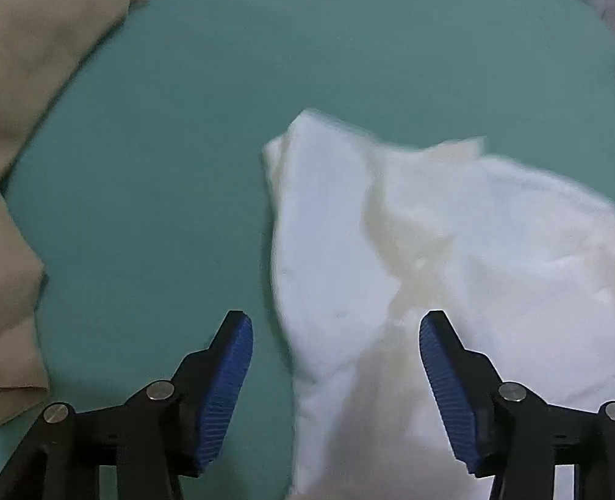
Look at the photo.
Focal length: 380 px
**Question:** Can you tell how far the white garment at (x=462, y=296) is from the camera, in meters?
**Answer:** 0.168 meters

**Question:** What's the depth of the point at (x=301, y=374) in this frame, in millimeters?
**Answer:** 137 millimeters

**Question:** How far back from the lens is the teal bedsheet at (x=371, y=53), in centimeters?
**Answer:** 23.6 centimeters

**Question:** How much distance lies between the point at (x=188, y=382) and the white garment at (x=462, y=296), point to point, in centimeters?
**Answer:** 13.3 centimeters

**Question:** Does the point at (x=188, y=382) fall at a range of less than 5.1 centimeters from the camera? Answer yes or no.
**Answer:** no

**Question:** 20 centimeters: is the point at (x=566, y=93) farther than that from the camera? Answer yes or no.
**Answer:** yes

